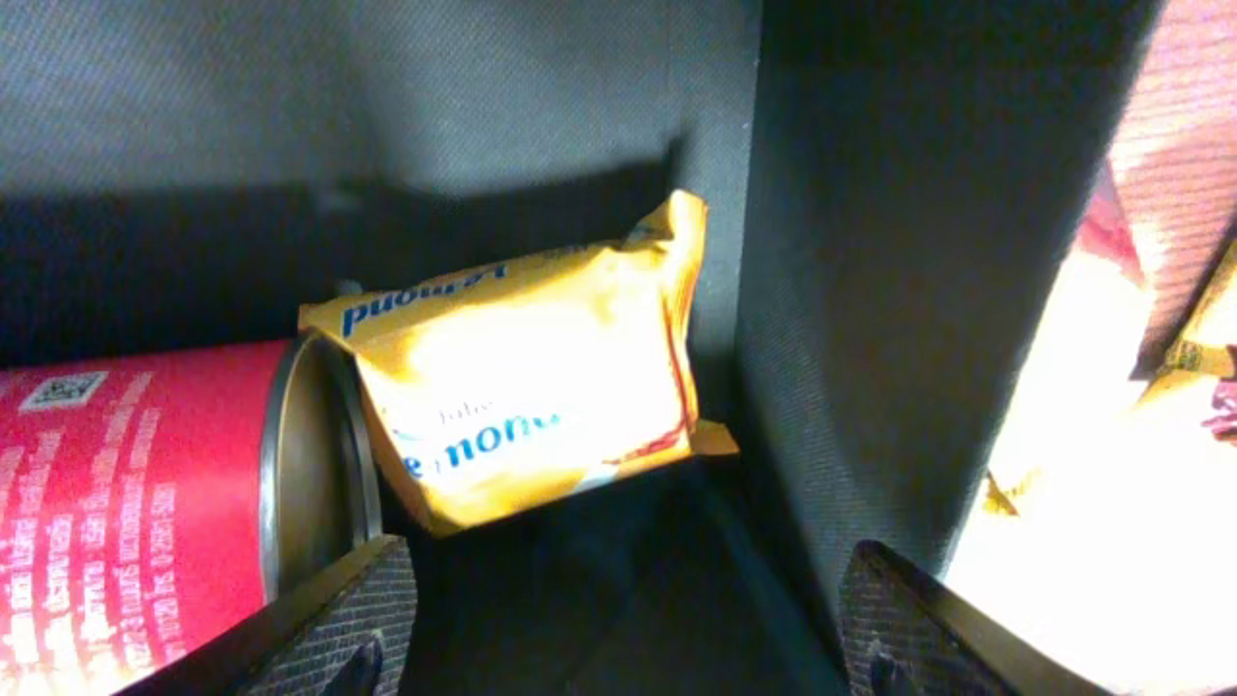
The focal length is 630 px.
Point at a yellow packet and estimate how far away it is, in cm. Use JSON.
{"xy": [522, 356], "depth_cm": 11.0}
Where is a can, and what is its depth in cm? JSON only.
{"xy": [190, 484], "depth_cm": 7.8}
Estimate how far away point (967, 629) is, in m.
0.066
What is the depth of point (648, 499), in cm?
15.2
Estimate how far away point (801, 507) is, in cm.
12.5
